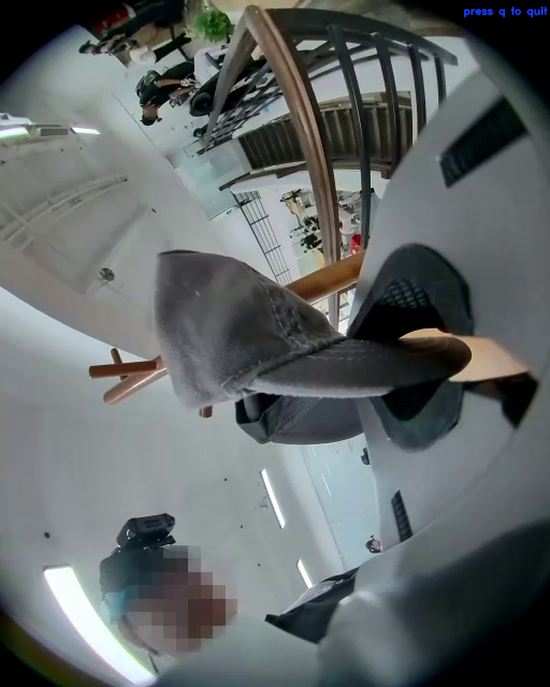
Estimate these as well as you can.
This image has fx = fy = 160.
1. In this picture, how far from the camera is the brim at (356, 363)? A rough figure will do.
3in
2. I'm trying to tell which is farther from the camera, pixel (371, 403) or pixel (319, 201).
pixel (319, 201)
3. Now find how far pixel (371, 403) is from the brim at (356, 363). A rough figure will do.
1in
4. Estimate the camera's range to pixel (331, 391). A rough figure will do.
3in
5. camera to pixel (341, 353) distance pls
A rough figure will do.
3in
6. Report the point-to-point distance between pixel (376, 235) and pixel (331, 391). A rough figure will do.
3in
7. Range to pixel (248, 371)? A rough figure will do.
3in
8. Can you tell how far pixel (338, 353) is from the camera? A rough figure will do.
3in
